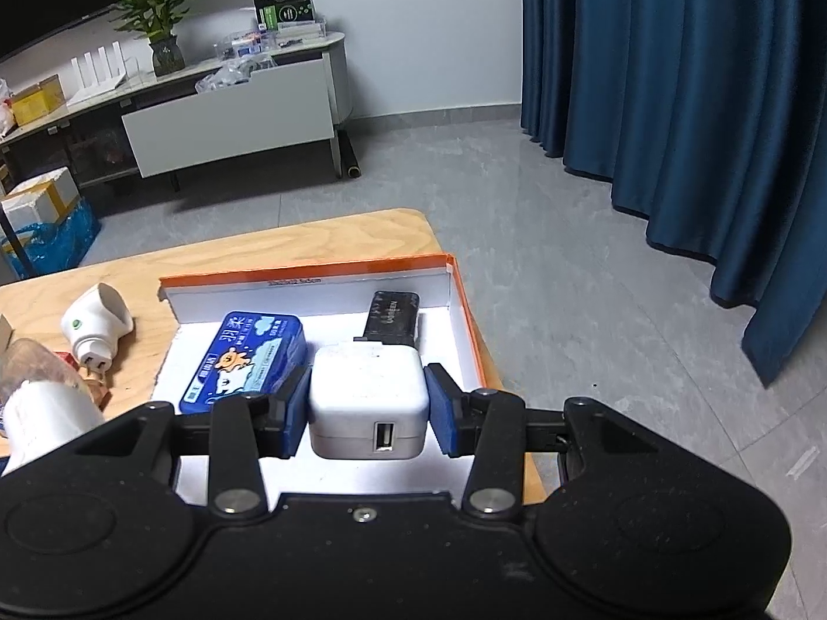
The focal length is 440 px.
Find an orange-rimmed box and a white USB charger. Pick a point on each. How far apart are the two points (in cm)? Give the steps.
Orange-rimmed box: pixel (460, 293), depth: about 27.5 cm
White USB charger: pixel (368, 387), depth: about 11.7 cm
Offset in the image plane: about 6.3 cm
Depth offset = 27.5 - 11.7 = 15.8 cm
Straight-line distance = sqrt(offset in the image plane^2 + depth offset^2) = sqrt(6.3^2 + 15.8^2) = 17.0 cm
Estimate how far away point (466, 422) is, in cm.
9.5
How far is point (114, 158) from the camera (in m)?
1.326
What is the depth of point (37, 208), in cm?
103.9
